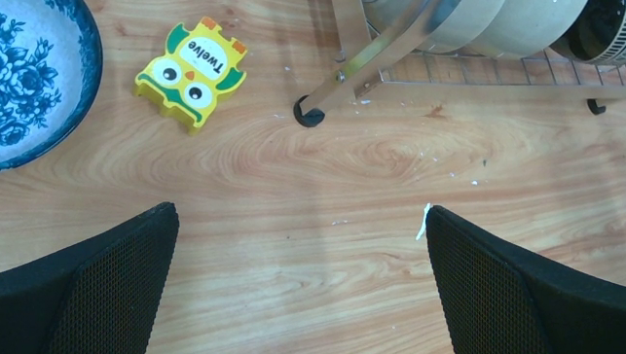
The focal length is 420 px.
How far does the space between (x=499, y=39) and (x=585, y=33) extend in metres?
0.082

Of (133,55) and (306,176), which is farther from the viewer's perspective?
(306,176)

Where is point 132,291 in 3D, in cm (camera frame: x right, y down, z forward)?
(-4.9, 3.1, 11.3)

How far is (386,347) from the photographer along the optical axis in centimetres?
30.0

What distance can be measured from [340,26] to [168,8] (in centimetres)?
11.8

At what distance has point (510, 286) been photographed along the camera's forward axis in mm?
92

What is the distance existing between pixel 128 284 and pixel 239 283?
0.157 m

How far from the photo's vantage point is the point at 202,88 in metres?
0.260

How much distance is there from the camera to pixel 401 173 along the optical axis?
34.0cm

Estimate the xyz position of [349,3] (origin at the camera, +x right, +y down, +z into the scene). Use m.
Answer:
(0.023, -0.111, 0.264)

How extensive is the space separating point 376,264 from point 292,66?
0.160 meters

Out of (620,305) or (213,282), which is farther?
(213,282)

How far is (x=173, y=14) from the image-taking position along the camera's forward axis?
280 mm

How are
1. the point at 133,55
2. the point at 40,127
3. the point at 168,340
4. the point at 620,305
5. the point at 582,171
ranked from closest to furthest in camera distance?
the point at 620,305
the point at 40,127
the point at 168,340
the point at 133,55
the point at 582,171

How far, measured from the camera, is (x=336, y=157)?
1.034ft

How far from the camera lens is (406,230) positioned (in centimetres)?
33.0

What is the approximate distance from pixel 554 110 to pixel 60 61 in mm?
461

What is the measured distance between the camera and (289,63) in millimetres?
315

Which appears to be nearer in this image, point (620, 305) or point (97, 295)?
point (620, 305)

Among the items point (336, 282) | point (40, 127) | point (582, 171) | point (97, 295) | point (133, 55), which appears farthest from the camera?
point (582, 171)

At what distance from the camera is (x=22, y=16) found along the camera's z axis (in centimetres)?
21.5

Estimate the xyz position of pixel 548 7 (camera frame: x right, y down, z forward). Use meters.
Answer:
(0.153, -0.110, 0.271)

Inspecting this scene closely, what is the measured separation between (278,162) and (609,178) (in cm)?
39.7
